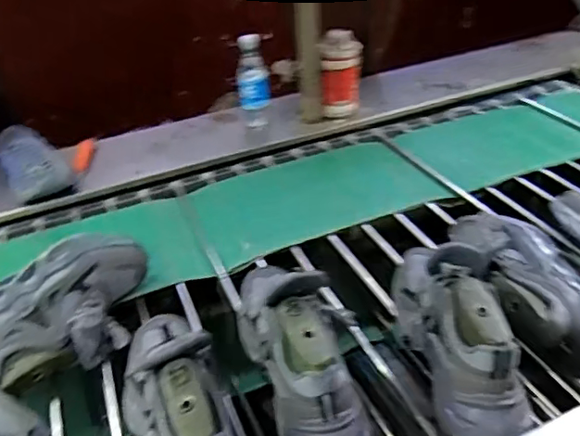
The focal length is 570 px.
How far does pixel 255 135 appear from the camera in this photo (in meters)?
1.372

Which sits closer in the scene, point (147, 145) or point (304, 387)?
point (304, 387)

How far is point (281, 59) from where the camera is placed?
2638 millimetres

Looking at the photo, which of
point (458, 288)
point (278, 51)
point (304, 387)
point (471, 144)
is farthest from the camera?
point (278, 51)

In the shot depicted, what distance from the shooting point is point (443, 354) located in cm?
68.1

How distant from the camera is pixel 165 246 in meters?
1.021

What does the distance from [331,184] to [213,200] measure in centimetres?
24.4

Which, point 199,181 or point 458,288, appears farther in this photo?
point 199,181

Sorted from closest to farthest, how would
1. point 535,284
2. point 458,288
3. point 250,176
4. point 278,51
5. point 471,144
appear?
point 458,288 → point 535,284 → point 250,176 → point 471,144 → point 278,51

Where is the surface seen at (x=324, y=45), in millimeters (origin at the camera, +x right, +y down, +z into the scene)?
(77, -380, 1270)

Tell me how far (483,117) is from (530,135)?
0.122 meters

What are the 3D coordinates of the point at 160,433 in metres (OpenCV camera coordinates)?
(-0.138, 0.230, 0.613)

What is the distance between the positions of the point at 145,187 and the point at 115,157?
0.124 m

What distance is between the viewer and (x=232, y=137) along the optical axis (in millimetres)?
1370

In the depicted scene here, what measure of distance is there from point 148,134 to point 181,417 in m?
0.900

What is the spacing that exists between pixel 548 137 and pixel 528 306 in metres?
0.733

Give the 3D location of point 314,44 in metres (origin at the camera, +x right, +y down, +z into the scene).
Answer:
(0.054, -0.385, 1.272)

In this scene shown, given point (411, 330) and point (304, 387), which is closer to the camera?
point (304, 387)

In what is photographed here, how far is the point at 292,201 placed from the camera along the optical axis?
115.8cm

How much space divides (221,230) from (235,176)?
198 millimetres

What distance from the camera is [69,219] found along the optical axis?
1.161m

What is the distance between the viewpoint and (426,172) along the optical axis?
1.149 metres

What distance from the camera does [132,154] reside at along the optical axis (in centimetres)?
130.7
